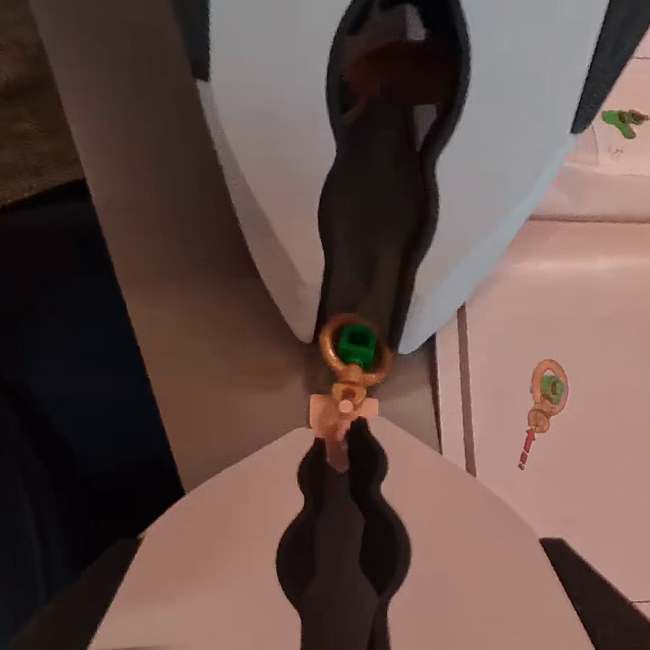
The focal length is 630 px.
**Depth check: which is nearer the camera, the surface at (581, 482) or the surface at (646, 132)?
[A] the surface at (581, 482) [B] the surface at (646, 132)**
A

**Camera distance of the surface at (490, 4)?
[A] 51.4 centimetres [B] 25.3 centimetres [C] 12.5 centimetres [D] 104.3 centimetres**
C

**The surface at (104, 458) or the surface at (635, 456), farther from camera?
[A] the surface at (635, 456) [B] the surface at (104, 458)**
B

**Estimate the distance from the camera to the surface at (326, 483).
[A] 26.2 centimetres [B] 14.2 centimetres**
B

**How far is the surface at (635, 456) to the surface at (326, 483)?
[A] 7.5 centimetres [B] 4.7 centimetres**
A

